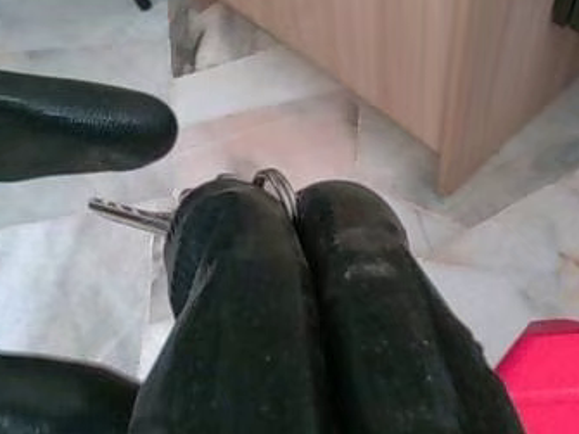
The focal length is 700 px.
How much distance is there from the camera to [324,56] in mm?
948

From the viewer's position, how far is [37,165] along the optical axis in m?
0.166

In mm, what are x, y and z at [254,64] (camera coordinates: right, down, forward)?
(-59, -245, 1116)

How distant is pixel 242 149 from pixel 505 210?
0.382 m

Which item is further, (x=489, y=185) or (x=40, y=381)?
(x=489, y=185)

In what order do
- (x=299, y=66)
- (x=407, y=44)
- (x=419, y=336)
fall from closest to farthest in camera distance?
1. (x=419, y=336)
2. (x=407, y=44)
3. (x=299, y=66)

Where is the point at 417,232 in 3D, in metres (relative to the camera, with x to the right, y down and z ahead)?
(0.168, 0.020, 0.937)

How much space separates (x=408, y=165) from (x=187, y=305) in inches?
37.03

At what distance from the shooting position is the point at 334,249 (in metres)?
0.078

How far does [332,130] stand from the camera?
3.389 ft

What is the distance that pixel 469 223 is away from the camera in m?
0.935

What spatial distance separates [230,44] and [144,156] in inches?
39.91

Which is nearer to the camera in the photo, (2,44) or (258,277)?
(258,277)

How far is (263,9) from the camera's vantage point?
99.9 cm

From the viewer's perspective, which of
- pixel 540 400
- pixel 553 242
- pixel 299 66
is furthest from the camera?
pixel 299 66

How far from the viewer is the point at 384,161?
99.6cm

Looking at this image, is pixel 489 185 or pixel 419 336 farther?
pixel 489 185

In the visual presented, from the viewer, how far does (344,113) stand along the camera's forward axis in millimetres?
1046

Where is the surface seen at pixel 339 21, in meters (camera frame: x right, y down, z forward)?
(0.060, -0.242, 0.854)

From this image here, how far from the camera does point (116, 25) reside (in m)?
1.207

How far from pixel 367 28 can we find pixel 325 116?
0.246 meters

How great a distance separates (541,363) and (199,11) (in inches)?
37.41

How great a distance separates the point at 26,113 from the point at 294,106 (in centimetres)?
92.6
